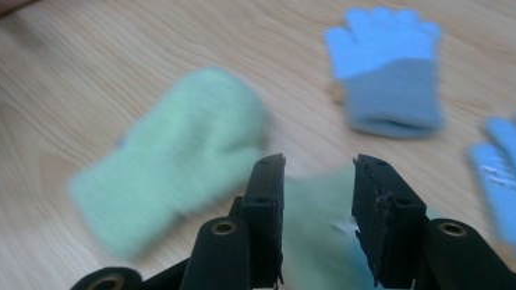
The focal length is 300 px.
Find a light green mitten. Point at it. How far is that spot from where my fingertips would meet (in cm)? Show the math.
Where the fingertips would meet: pixel (313, 190), depth ≈ 11.2 cm
Light green mitten: pixel (188, 154), depth ≈ 16.1 cm
Ahead = object depth − fingertip depth = 16.1 − 11.2 = 4.9 cm
Right of the fingertips ≈ -6.2 cm
Down from the fingertips ≈ -1.6 cm
Distance = √(ahead² + right² + down²) = √(4.9² + (-6.2)² + (-1.6)²) = 8.1 cm
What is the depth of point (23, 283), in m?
0.148
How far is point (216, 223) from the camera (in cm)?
7.6
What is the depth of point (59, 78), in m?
0.216
